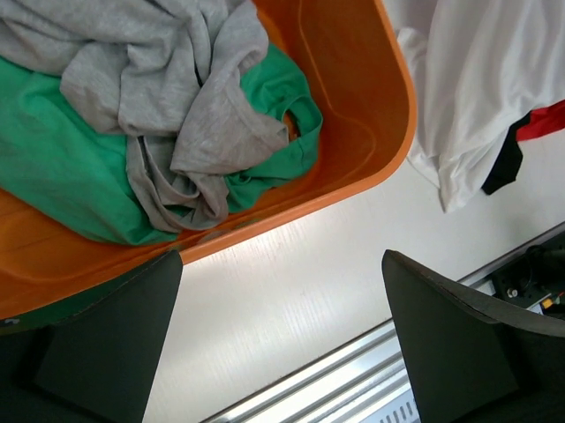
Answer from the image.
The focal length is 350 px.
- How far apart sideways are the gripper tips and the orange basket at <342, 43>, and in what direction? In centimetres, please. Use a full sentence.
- I need to move sideways to line up with the orange basket at <342, 43>, and the move is 5.6 cm to the right.
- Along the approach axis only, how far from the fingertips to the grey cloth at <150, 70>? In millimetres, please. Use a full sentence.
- Along the tool axis, the grey cloth at <150, 70> sits beyond the tool tip by 165 mm.
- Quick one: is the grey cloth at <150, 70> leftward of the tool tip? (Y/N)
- Y
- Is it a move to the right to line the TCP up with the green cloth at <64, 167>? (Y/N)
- N
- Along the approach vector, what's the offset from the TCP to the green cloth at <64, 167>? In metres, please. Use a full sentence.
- Projected onto the approach axis, the distance from the fingertips to the green cloth at <64, 167> comes to 0.118 m.
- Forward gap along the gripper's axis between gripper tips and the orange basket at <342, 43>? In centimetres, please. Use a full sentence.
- The approach depth from the fingertips to the orange basket at <342, 43> is about 25.5 cm.
